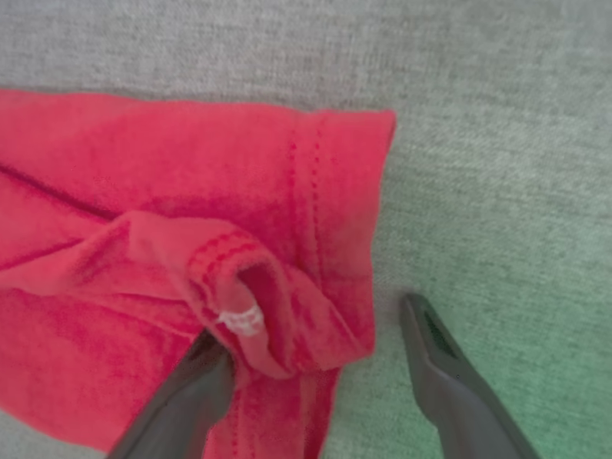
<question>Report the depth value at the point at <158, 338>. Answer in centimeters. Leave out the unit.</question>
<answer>10.6</answer>
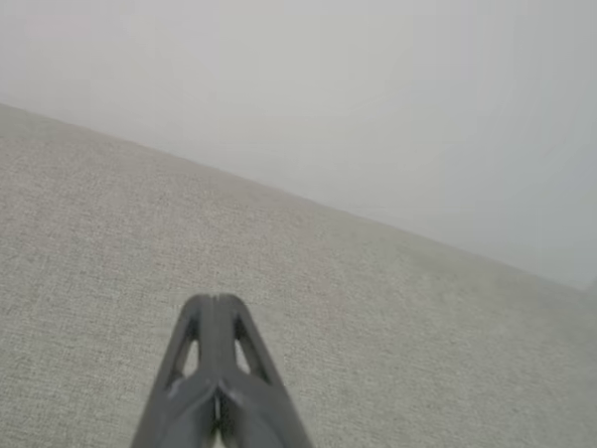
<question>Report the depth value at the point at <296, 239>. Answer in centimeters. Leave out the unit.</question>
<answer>40.1</answer>
